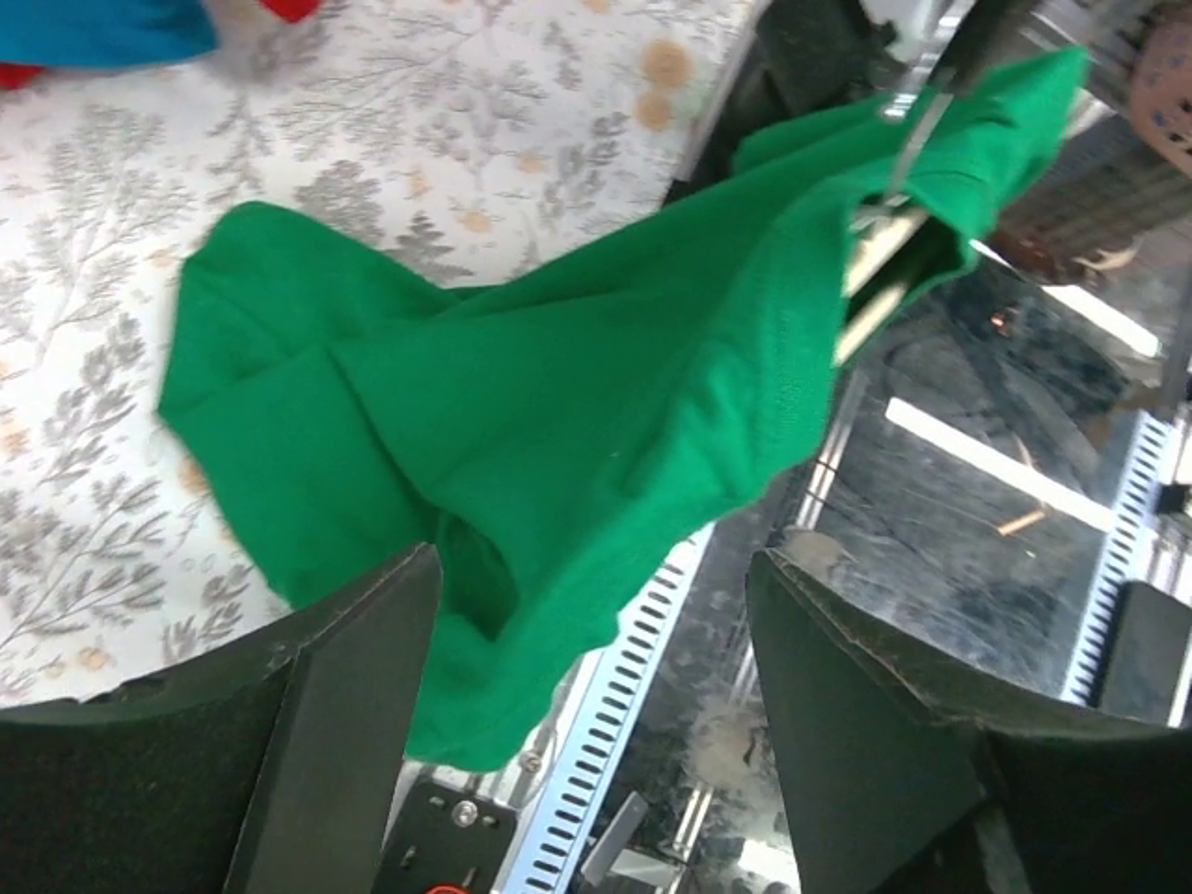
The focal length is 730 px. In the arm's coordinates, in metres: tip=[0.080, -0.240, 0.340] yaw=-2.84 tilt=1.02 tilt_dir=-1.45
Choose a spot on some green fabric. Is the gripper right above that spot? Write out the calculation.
Green fabric: at (395, 414)
Where the gripper would land: (442, 542)
Error right in the picture ≈ -0.032 m
Error up in the picture ≈ 0.075 m
Picture right, in the arm's axes = (cos(yaw), sin(yaw)) = (cos(-2.84), sin(-2.84)) = (-0.955, -0.297)
Picture up, in the arm's axes = (-sin(yaw), cos(yaw)) = (0.297, -0.955)
Move = error right × picture right + error up × picture up = -0.032 × (-0.955, -0.297) + 0.075 × (0.297, -0.955) = (0.053, -0.062) m
Target = tip + move = (0.080, -0.240) + (0.053, -0.062) = (0.133, -0.302) m
Length of the move = √(0.053² + (-0.062)²) = 0.082 m
Lined up (within 0.02 m)? 0.082 ≥ 0.02, so no
